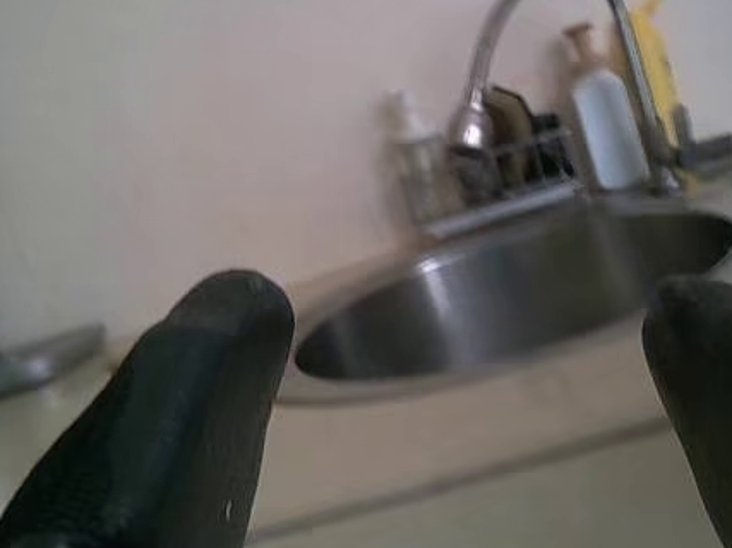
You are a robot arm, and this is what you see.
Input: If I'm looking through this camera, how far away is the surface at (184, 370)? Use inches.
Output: 2.8in.
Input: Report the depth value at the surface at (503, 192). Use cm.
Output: 76.4cm.
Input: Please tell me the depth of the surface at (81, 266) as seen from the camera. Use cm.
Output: 88.9cm.
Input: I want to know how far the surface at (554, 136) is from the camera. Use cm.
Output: 74.4cm.
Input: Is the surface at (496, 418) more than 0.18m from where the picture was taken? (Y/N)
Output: Y.
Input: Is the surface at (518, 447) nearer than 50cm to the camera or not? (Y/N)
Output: Y.
